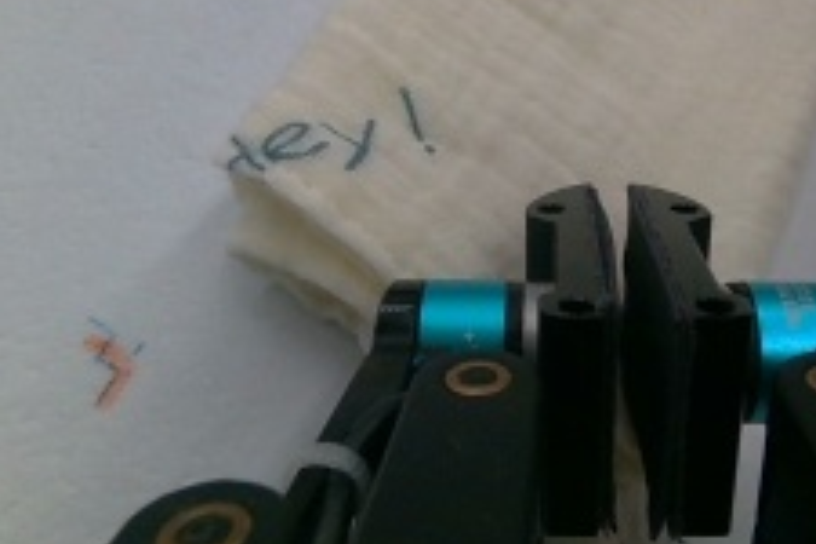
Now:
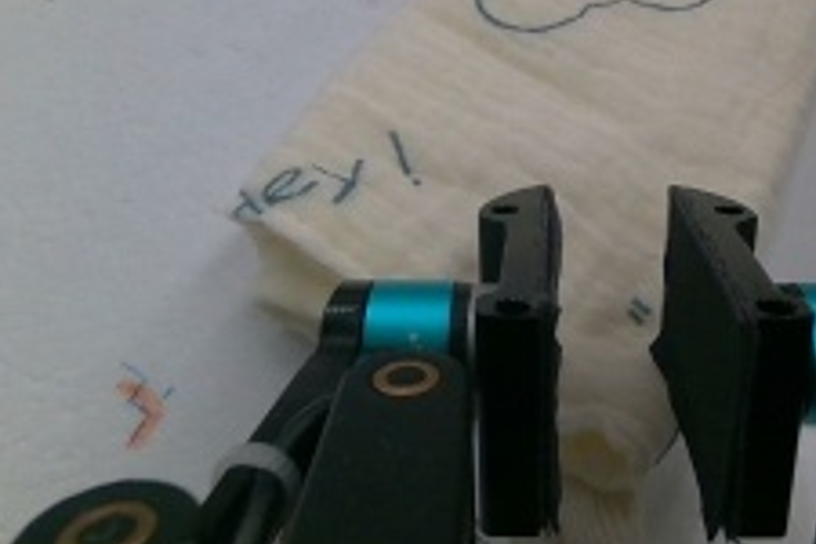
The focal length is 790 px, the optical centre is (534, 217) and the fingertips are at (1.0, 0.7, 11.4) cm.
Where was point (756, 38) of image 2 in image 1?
[772, 4]
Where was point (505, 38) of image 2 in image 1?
out of view
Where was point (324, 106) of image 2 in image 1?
[326, 48]
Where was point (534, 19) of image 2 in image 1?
out of view
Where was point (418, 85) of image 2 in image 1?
[428, 31]
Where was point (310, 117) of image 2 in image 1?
[312, 60]
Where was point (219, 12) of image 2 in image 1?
out of view
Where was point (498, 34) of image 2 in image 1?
out of view
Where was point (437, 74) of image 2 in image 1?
[447, 19]
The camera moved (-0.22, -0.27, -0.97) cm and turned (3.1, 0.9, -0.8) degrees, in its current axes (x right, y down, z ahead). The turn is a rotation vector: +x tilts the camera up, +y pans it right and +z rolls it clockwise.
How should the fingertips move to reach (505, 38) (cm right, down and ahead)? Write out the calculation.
Match in image 1: out of view, so can't triangulate
Depth by eye ≈ 13.4 cm
Right of the camera = (x − centre x) × depth / focal length = (505 − 534) × 13.4 / 790 = -0.5 cm
Down from the camera = (y − centre y) × depth / focal length = (38 − 217) × 13.4 / 790 = -3.0 cm
From the fingertips = (right, down, depth) − fingertips = (-0.5, -3.0, 13.4) − (1.0, 0.7, 11.4) = (-1.5, -3.7, 2.0) cm
Between the fingers? no
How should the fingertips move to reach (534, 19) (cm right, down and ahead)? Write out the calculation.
Match in image 1: out of view, so can't triangulate
Depth by eye ≈ 13.7 cm
Right of the camera = (x − centre x) × depth / focal length = (534 − 534) × 13.7 / 790 = 0.0 cm
Down from the camera = (y − centre y) × depth / focal length = (19 − 217) × 13.7 / 790 = -3.4 cm
From the fingertips = (right, down, depth) − fingertips = (0.0, -3.4, 13.7) − (1.0, 0.7, 11.4) = (-1.0, -4.1, 2.3) cm
Between the fingers? no
